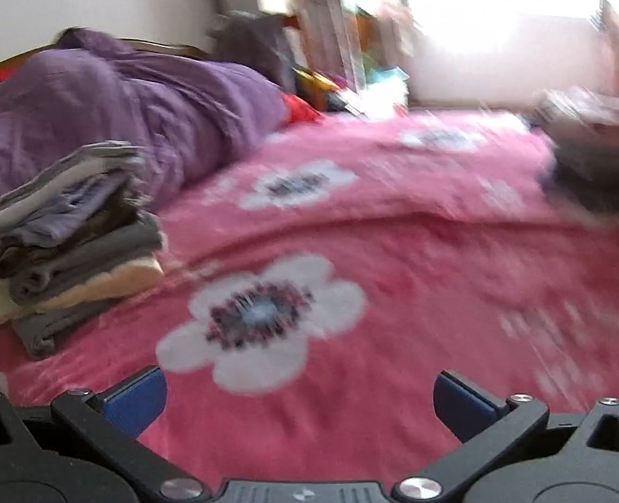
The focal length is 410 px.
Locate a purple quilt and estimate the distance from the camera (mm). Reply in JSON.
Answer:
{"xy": [113, 106], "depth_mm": 671}

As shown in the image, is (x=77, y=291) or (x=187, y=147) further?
(x=187, y=147)

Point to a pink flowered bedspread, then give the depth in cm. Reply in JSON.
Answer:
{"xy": [413, 298], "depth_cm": 44.2}

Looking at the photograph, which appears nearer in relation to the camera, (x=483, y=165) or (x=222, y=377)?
(x=222, y=377)

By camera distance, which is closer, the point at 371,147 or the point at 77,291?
the point at 77,291

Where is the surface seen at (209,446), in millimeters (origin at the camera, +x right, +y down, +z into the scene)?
(-82, 160, 300)

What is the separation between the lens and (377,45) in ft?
10.131

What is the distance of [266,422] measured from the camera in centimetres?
32.0

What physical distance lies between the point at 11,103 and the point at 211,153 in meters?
0.481

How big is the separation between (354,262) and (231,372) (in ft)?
0.727

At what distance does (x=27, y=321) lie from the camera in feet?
1.488

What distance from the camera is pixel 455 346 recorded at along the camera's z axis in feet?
1.198

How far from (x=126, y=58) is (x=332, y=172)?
0.625 meters

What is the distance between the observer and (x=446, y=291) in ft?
1.452

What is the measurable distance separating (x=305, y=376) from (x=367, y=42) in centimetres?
321.6

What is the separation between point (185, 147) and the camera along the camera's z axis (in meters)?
0.835

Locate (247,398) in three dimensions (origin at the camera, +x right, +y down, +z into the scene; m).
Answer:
(-0.056, 0.132, 0.349)

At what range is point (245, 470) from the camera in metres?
0.276

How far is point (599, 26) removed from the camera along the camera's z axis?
7.129 ft
